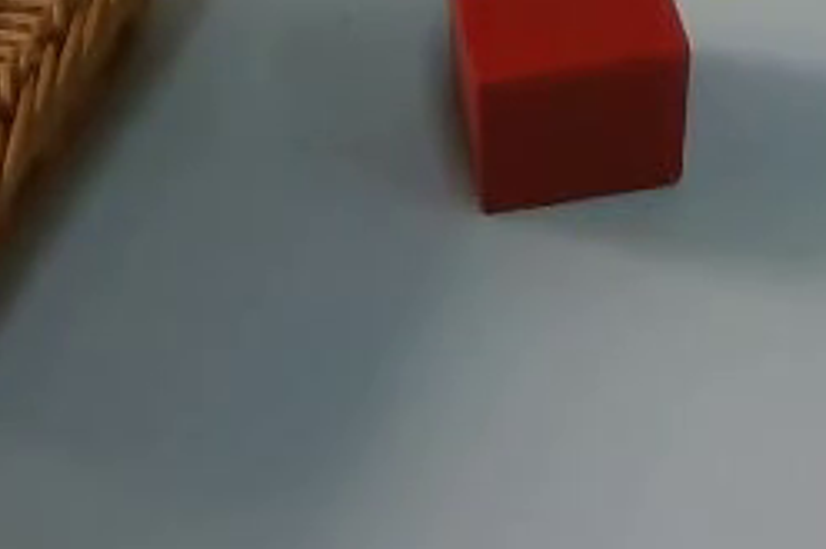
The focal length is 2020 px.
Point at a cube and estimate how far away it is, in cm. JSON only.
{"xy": [567, 51], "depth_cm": 46.0}
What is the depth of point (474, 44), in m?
0.46
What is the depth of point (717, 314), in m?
0.47
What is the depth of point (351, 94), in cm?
52.2
